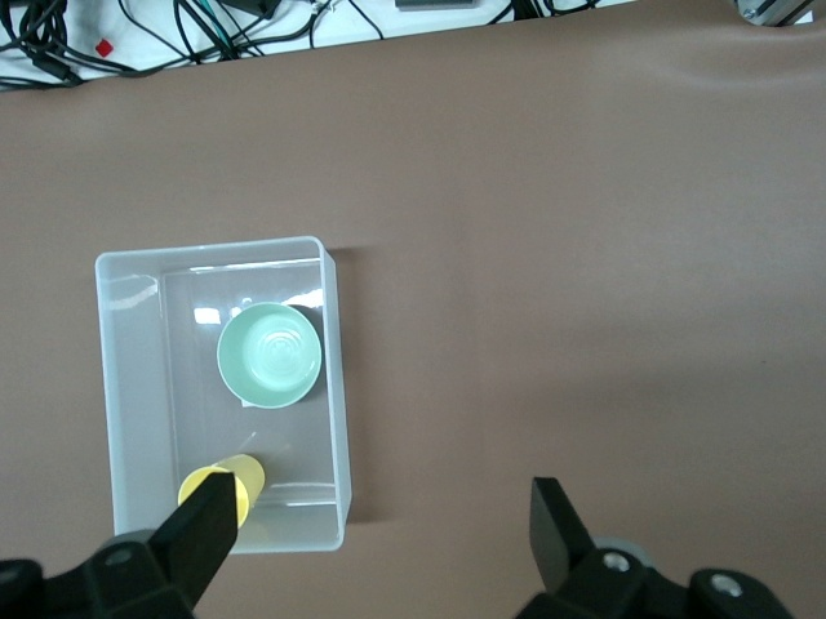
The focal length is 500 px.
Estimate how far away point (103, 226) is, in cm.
61.7
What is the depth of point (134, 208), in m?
0.61
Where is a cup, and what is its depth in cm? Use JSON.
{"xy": [251, 473], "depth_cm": 56.0}
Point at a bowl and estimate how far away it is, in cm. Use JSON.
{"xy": [270, 352], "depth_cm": 60.8}
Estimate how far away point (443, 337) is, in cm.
59.8
